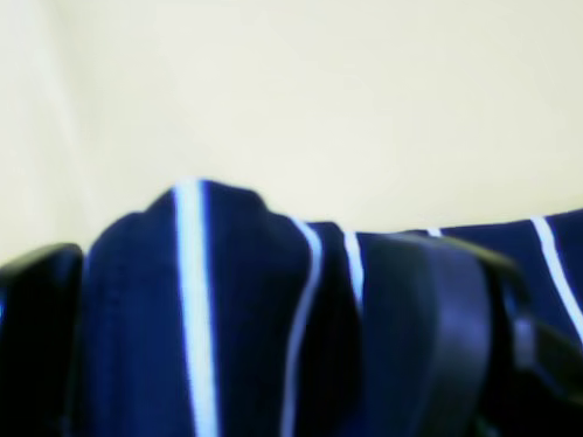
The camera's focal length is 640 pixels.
In this photo, of the point at 497,172 and the point at 508,13, the one closer to the camera is the point at 497,172.
distance from the point at 508,13 to the point at 432,54 is roughly 3.6 cm
The distance between the camera and the point at 423,152 comes out to 16.5 cm.
